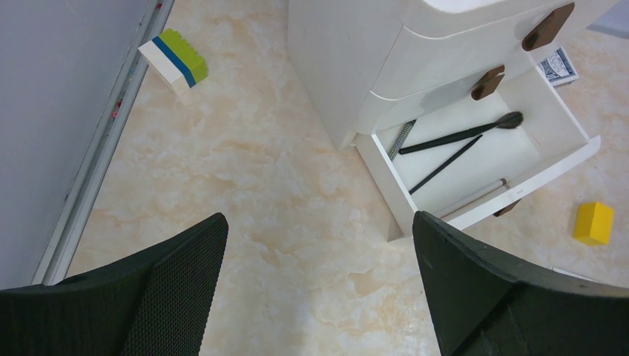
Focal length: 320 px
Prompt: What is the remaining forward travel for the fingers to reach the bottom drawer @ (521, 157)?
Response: That'd be 21.8 centimeters.

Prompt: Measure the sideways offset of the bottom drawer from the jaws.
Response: 27.2 centimeters to the right.

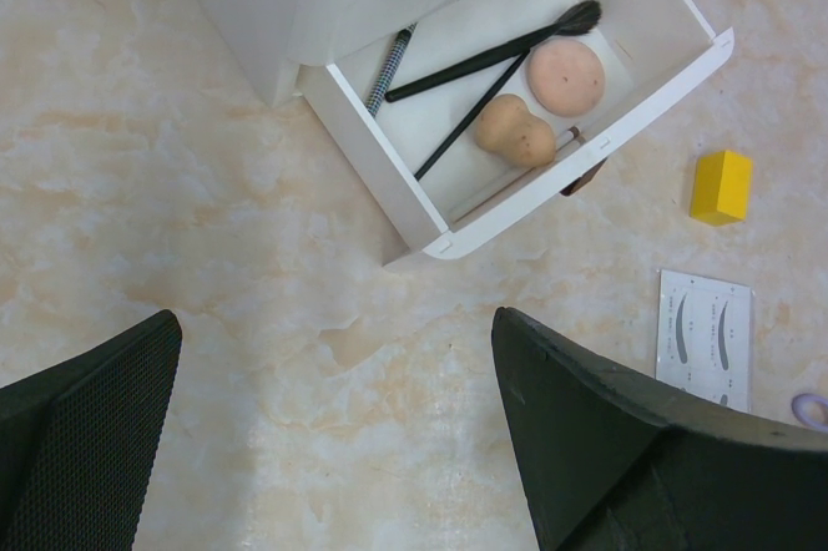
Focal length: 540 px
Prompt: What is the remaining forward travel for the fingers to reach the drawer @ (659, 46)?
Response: That'd be 27.7 centimeters.

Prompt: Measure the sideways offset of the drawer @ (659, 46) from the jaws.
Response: 23.1 centimeters to the right.

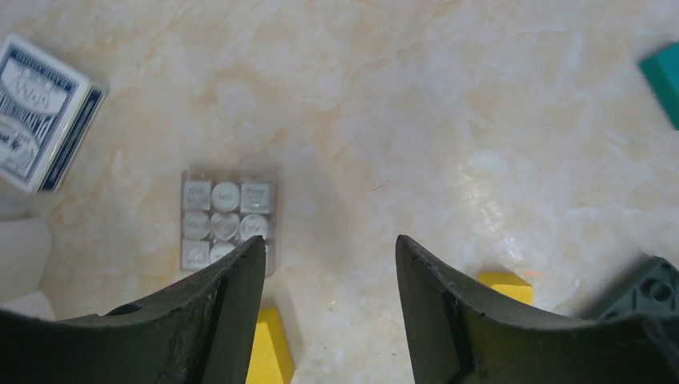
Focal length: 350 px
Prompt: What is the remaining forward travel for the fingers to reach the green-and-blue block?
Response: That'd be 11.1 centimeters.

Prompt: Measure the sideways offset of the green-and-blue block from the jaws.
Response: 19.6 centimeters to the right.

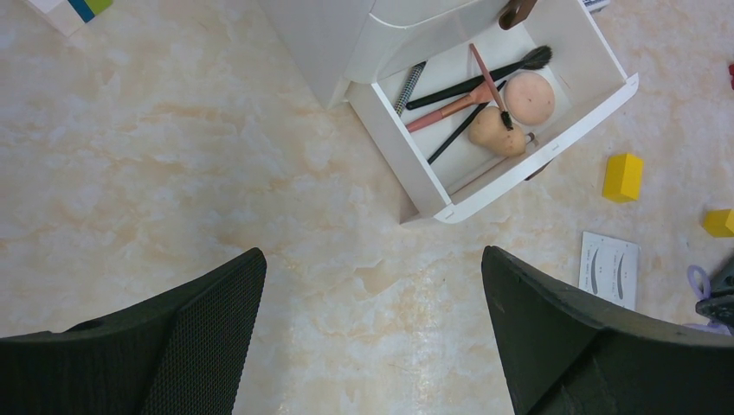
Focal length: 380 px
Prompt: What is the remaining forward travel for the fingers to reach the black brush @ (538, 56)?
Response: That'd be 29.4 centimeters.

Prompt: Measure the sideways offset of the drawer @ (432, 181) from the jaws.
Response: 4.6 centimeters to the right.

